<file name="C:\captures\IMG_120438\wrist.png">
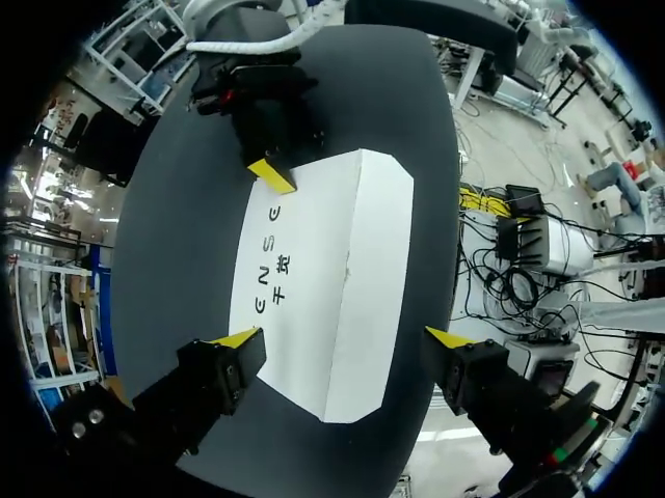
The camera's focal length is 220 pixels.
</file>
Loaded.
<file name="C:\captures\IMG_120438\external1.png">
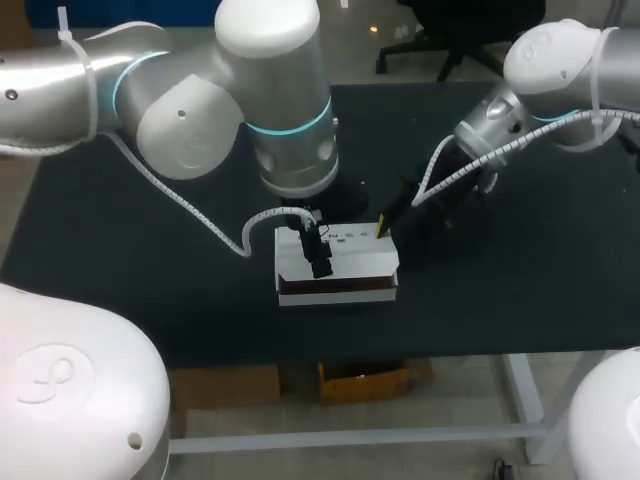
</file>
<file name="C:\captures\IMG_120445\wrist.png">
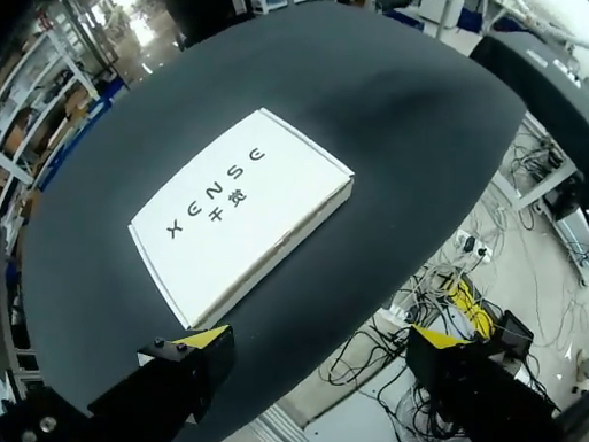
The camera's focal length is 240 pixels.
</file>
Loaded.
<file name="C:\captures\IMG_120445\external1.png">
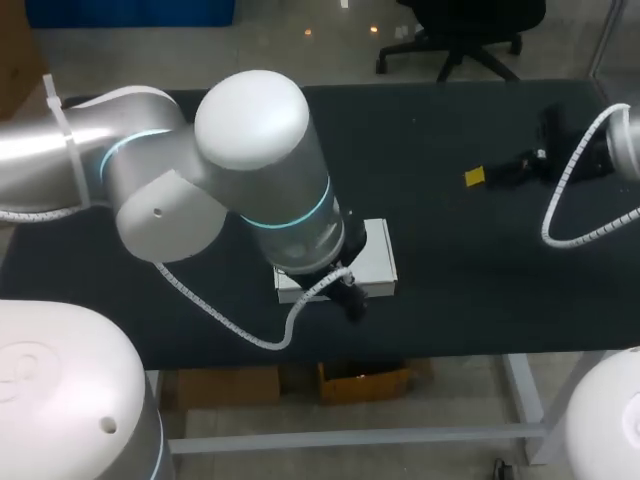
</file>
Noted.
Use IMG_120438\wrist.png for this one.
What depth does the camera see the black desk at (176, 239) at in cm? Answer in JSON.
{"value_cm": 28.0}
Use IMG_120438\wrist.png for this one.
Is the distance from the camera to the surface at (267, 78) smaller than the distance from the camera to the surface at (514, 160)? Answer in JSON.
{"value": true}
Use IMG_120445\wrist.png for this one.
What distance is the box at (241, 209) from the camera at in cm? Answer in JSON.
{"value_cm": 21.0}
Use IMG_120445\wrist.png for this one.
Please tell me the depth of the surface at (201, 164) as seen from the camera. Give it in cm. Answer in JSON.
{"value_cm": 23.6}
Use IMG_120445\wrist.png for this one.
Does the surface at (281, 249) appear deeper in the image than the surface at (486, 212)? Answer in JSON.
{"value": false}
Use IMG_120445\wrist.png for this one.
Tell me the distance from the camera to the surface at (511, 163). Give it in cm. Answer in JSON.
{"value_cm": 104.6}
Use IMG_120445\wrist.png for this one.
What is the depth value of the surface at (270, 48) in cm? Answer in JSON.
{"value_cm": 39.8}
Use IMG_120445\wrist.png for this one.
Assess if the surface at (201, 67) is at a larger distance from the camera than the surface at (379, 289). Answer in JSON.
{"value": true}
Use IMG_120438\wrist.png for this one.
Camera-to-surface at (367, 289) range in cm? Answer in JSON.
{"value_cm": 13.4}
